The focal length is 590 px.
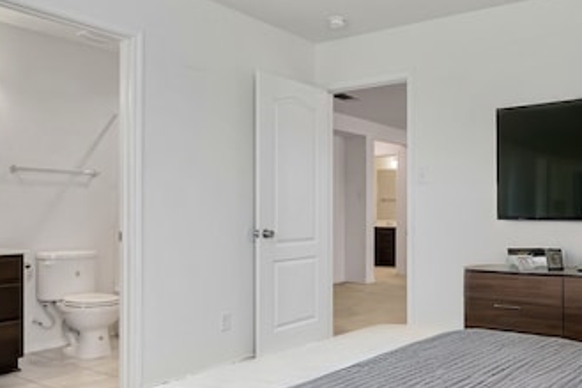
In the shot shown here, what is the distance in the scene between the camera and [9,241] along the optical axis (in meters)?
4.95

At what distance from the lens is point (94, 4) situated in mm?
3610

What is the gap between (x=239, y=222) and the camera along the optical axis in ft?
14.4

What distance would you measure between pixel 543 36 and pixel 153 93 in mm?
2585

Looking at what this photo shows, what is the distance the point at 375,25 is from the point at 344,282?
5480mm

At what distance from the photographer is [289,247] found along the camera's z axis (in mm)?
4595

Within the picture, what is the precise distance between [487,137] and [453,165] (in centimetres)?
32

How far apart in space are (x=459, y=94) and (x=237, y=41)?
5.44 ft

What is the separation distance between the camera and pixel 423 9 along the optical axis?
13.8 ft

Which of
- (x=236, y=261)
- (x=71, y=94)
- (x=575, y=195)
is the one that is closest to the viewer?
(x=575, y=195)

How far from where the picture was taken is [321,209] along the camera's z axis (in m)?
4.90

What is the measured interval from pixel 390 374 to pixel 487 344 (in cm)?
64

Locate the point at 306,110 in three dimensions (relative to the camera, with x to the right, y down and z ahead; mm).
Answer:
(145, -657, 4820)

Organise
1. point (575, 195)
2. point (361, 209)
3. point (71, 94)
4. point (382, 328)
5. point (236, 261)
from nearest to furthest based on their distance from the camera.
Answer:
point (382, 328)
point (575, 195)
point (236, 261)
point (71, 94)
point (361, 209)

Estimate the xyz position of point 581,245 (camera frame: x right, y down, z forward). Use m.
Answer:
(1.90, 0.33, 3.66)

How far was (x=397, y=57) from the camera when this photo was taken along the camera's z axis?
4636mm

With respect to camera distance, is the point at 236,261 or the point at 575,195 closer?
the point at 575,195

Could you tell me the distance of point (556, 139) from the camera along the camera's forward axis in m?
3.77

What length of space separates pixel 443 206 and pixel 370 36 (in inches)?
59.7

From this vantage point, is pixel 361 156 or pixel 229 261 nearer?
pixel 229 261

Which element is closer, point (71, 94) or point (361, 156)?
point (71, 94)

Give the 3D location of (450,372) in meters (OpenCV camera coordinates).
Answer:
(0.55, 0.61, 1.95)

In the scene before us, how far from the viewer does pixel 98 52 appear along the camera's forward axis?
5.58 meters
